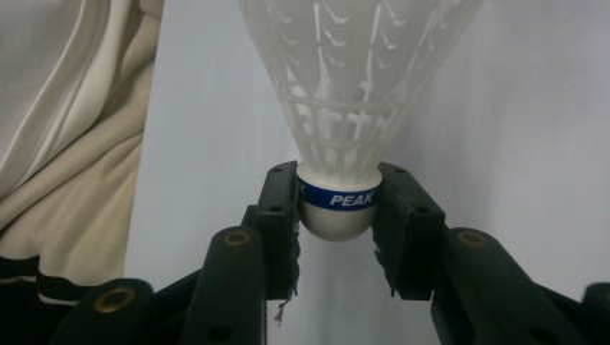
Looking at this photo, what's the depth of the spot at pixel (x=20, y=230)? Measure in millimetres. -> 206
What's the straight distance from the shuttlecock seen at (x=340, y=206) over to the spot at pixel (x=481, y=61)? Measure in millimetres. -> 144
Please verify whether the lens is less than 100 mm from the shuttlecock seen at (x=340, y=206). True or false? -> True.
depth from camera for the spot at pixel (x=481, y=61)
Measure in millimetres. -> 167
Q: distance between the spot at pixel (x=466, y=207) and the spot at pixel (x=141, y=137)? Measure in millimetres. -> 211
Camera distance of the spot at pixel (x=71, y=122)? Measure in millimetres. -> 195
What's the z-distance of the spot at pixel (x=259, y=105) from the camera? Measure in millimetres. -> 160
